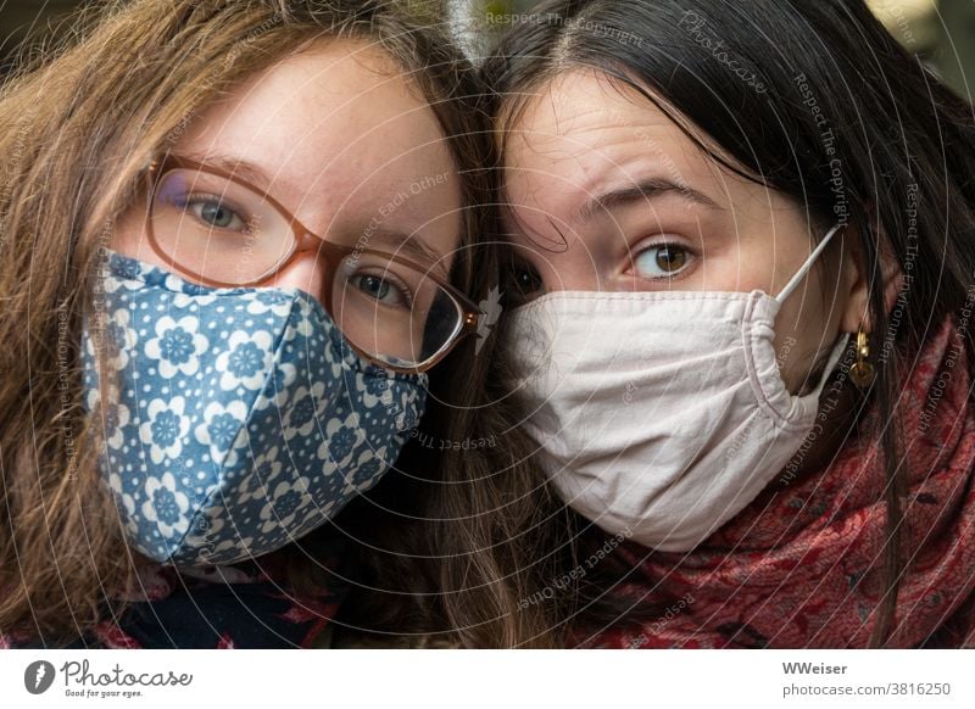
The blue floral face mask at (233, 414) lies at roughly 539 mm from the camera.
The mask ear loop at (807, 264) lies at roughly 602 mm from the camera.
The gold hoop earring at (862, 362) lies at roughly 620 mm from the camera.
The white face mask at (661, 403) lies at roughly 602 mm from the camera.
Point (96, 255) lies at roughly 563 mm from the camera.
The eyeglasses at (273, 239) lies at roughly 555 mm from the camera.
